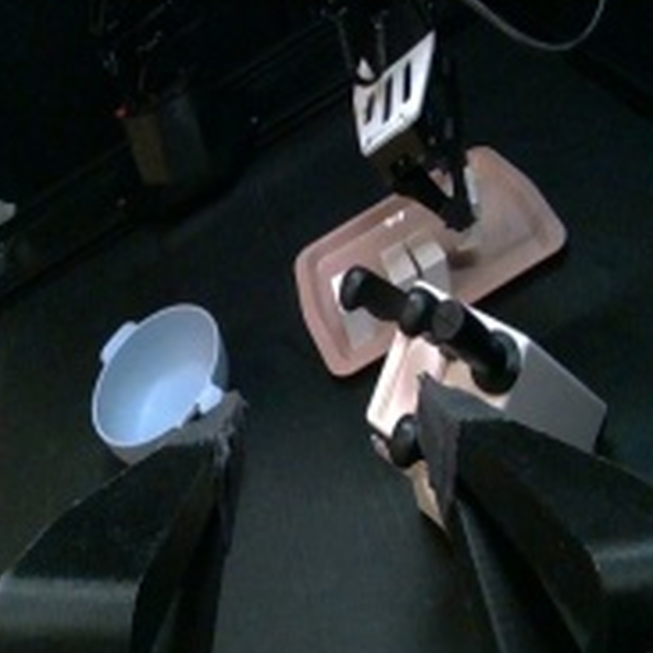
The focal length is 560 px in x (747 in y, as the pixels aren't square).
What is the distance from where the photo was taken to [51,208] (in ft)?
2.731

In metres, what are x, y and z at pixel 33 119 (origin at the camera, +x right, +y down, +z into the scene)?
(-0.437, -0.232, 0.821)

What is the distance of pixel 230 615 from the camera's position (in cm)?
38.8

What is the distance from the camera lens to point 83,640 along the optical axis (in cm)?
6.0

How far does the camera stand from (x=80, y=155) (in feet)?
2.812

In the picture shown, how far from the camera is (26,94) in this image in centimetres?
80.5

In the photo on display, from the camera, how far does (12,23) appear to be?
0.763m

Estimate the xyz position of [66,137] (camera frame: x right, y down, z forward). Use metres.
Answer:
(-0.398, -0.216, 0.842)

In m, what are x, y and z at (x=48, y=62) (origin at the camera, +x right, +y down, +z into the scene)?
(-0.401, -0.285, 0.794)

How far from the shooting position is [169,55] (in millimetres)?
642

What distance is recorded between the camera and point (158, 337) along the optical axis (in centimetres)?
53.8

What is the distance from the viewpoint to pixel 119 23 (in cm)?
61.0
